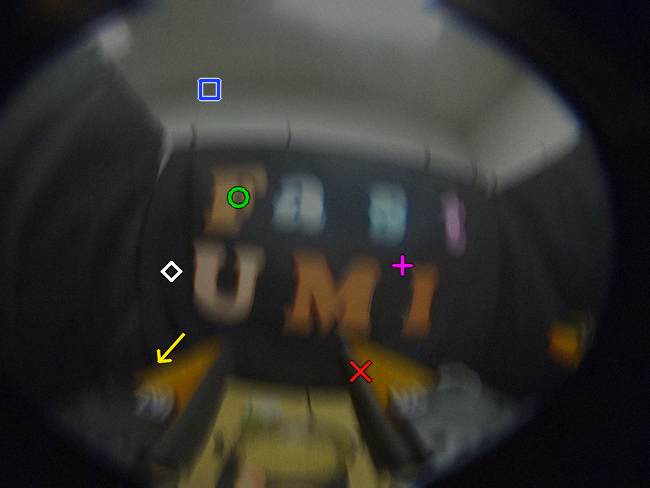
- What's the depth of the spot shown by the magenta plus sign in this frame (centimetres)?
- 87.7 cm
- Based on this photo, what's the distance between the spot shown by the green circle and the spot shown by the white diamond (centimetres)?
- 50.3 cm
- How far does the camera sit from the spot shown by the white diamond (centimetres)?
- 81.4 cm
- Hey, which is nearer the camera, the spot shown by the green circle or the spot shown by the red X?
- The spot shown by the red X
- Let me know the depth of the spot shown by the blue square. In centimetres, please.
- 186.6 cm
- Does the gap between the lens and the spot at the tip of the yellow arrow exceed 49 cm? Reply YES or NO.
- YES
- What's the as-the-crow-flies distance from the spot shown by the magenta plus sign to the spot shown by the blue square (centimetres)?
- 310.4 cm
